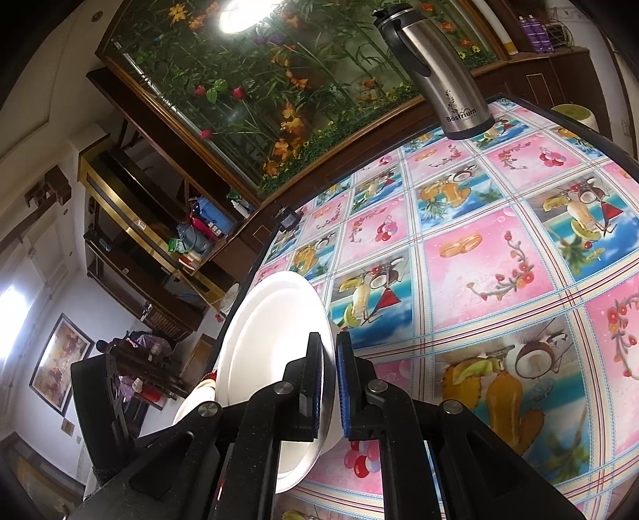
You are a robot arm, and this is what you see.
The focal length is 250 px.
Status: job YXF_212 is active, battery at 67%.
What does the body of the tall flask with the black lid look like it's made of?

Brushed stainless steel

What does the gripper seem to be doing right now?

Gripping a white dish at the table

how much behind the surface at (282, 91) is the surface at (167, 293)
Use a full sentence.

The depth of the surface at (167, 293) minus the depth of the surface at (282, 91) comes out to 2368mm.

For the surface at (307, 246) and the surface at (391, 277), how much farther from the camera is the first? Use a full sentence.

In this image, the surface at (307, 246) is behind the surface at (391, 277) by roughly 239mm.

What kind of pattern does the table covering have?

It has a grid of pink and blue squares printed with fruit, drinks and floral sprigs.

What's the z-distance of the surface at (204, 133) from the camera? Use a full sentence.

The surface at (204, 133) is at a depth of 1279mm.

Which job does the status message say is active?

The active job is YXF_212.

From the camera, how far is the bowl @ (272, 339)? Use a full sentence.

The depth of the bowl @ (272, 339) is 202mm.

